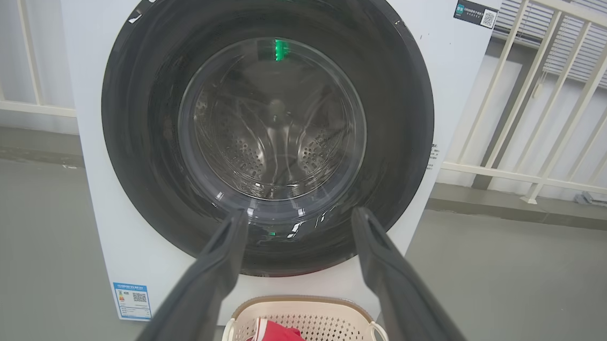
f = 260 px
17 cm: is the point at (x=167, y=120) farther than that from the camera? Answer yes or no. Yes
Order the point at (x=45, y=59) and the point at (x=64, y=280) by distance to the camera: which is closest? The point at (x=64, y=280)
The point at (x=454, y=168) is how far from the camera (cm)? Approximately 151.7 cm
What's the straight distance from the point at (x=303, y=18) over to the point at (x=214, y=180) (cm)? Approximately 30.4 cm
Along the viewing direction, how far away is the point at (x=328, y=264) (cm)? Approximately 48.4 cm
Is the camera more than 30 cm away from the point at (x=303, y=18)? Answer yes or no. Yes
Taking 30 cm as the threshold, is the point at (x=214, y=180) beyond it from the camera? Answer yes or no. Yes
